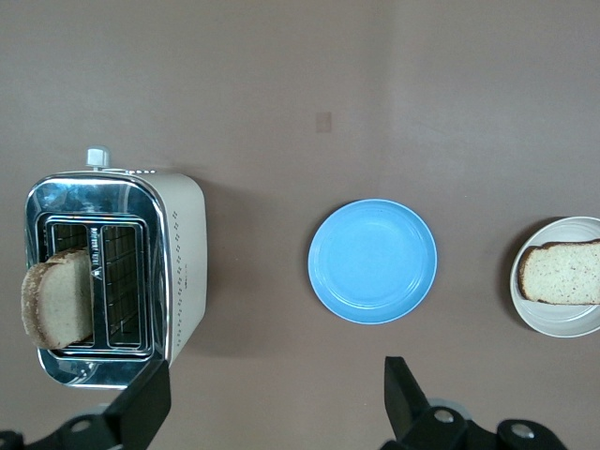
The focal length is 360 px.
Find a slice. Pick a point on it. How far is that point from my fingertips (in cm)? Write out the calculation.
Where the fingertips would meet: at (280, 366), depth ≈ 16.4 cm
Slice: at (559, 272), depth ≈ 56.5 cm
Ahead = object depth − fingertip depth = 56.5 − 16.4 = 40.1 cm
Right of the fingertips ≈ 41.3 cm
Down from the fingertips ≈ 0.6 cm
Total distance = √(ahead² + right² + down²) = √(40.1² + 41.3² + 0.6²) = 57.6 cm
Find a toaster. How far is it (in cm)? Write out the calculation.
Location: (138, 220)
Opposite edges: (116, 169), (116, 387)
Size in the image = 387 − 169 = 218 px
True size ≈ 24.8 cm
Depth = focal length × true size / size in the image = 360 × 24.8 / 218 = 41.0 cm
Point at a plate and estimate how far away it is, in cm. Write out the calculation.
Location: (371, 253)
Opposite edges: (308, 261), (436, 261)
Size in the image = 436 − 308 = 128 px
True size ≈ 19.6 cm
Depth = focal length × true size / size in the image = 360 × 19.6 / 128 = 55.1 cm
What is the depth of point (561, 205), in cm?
57.0
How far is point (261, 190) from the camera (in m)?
0.560
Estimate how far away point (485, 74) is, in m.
0.537
